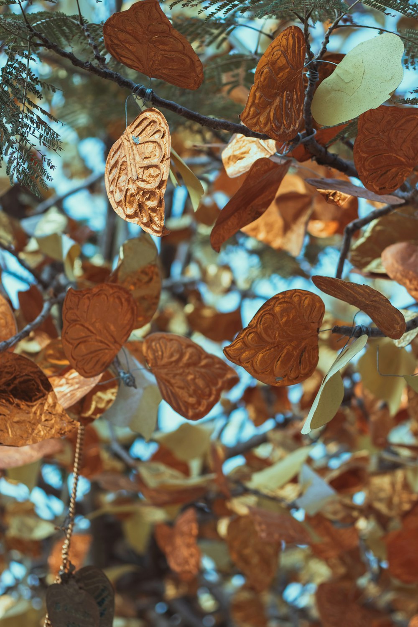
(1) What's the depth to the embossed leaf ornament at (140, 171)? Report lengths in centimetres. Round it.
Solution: 51 cm
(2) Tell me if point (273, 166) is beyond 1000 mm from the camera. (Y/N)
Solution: N
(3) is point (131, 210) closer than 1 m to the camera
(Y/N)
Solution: Y
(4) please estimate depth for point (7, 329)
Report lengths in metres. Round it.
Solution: 0.61 m
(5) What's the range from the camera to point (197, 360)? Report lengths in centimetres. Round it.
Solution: 63 cm
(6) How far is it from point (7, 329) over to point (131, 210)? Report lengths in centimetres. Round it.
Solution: 16 cm
